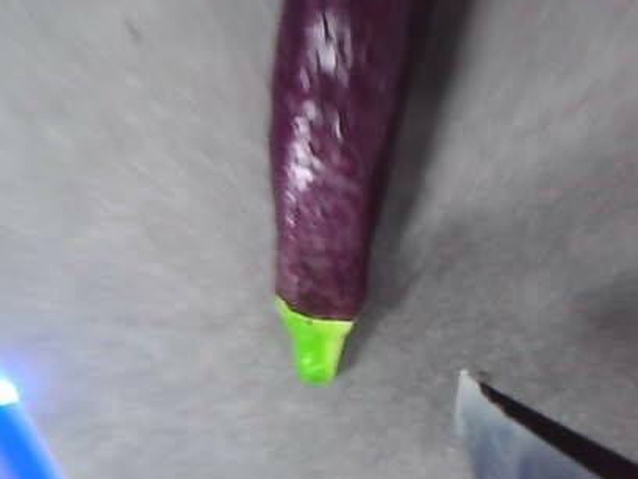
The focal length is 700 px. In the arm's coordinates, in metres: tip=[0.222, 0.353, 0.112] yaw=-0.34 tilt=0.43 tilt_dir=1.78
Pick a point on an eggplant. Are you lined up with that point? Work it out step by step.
Eggplant: at (338, 124)
Spot straight below the gripper: (291, 340)
Offset right in the image ≈ 0.016 m
Offset up in the image ≈ 0.063 m
Image right, in the arm's axes = (cos(yaw), sin(yaw)) = (cos(-0.34), sin(-0.34)) = (0.943, -0.333)
Image up, in the arm's axes = (-sin(yaw), cos(yaw)) = (0.333, 0.943)
Move = offset right * image right + offset up * image up = 0.016 * (0.943, -0.333) + 0.063 * (0.333, 0.943) = (0.036, 0.054) m
New position = tip + move = (0.222, 0.353) + (0.036, 0.054) = (0.258, 0.407) m
Distance to move = sqrt(0.036^2 + 0.054^2) = 0.065 m
Lined up (within 0.02 m)? 0.065 >= 0.02, so no
